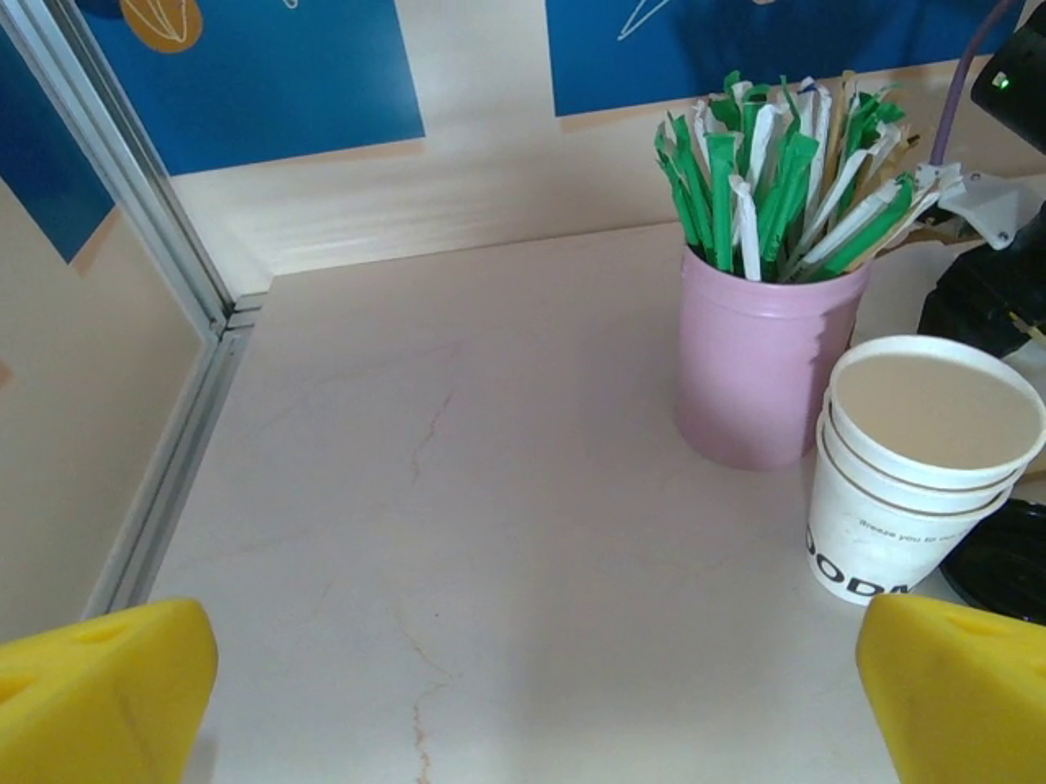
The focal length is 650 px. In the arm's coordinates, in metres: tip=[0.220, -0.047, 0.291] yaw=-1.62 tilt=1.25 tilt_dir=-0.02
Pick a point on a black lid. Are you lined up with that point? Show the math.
Black lid: at (997, 567)
Where the gripper would land, going straight down: below the image
Error right in the image ≈ 0.243 m
Error up in the image ≈ 0.152 m
Image right, in the arm's axes = (cos(yaw), sin(yaw)) = (cos(-1.62), sin(-1.62)) = (-0.049, -0.999)
Image up, in the arm's axes = (-sin(yaw), cos(yaw)) = (0.999, -0.049)
Move = error right * image right + error up * image up = 0.243 * (-0.049, -0.999) + 0.152 * (0.999, -0.049) = (0.140, -0.250) m
Target = tip + move = (0.220, -0.047) + (0.140, -0.250) = (0.360, -0.297) m
Distance to move = sqrt(0.140^2 + (-0.250)^2) = 0.287 m
Lined up (within 0.02 m)? 0.287 >= 0.02, so no
